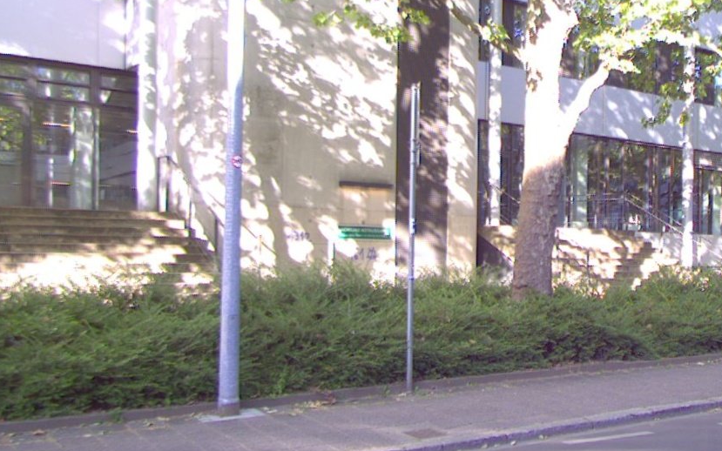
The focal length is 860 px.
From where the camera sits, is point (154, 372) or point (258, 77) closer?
point (154, 372)

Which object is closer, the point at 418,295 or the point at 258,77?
the point at 418,295

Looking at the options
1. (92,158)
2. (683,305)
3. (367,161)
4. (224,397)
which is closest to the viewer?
(224,397)

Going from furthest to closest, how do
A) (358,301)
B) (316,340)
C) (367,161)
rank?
(367,161) > (358,301) > (316,340)

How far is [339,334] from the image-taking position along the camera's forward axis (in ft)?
30.8

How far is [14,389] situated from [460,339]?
460 centimetres

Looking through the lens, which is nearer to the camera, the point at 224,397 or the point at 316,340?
the point at 224,397

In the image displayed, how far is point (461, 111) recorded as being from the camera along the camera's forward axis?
19.7m

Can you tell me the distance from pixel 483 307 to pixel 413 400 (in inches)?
84.6

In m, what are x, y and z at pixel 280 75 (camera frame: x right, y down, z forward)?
(-1.49, -2.82, 17.61)

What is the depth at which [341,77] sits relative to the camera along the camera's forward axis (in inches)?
718

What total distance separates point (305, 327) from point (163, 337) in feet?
4.77

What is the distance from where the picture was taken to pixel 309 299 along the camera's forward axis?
31.5 feet

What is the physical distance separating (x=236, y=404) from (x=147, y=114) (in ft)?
33.4

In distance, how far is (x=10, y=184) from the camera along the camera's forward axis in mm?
23837

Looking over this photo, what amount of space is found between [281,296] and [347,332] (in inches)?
45.3

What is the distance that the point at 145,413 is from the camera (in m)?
8.13

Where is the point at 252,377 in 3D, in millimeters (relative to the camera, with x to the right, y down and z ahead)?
(-1049, 1463, 8931)

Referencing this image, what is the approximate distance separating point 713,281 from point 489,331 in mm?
6142

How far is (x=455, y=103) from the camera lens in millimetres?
19572

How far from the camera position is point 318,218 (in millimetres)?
17925

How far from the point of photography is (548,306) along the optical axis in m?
10.8

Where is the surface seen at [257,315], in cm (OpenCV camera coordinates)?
(-109, 95, 977)
